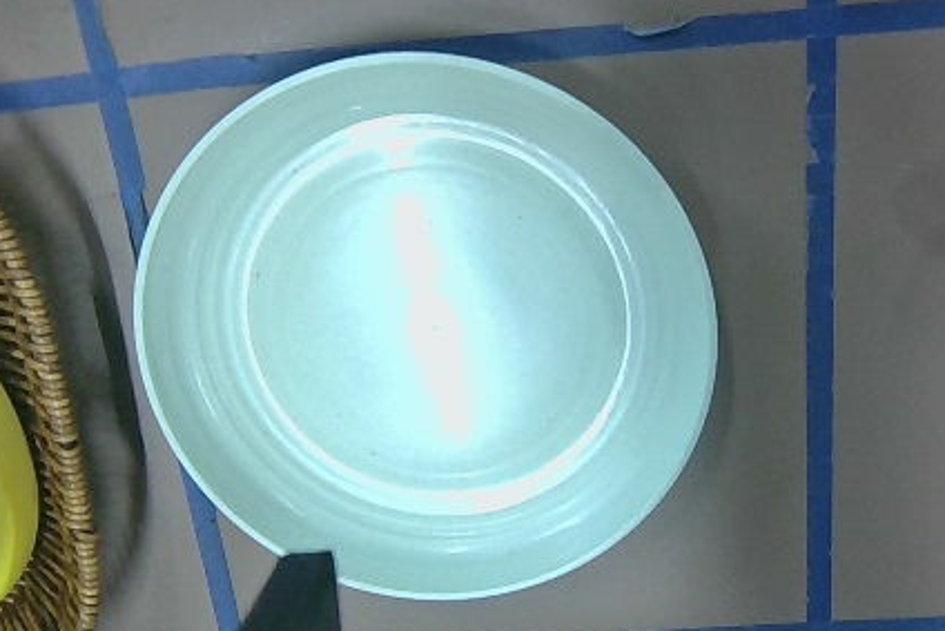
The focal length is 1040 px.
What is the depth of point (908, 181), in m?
0.353
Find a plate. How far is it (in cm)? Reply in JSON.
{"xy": [424, 324], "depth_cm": 36.8}
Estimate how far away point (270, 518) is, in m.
0.381
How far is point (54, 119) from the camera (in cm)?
35.3
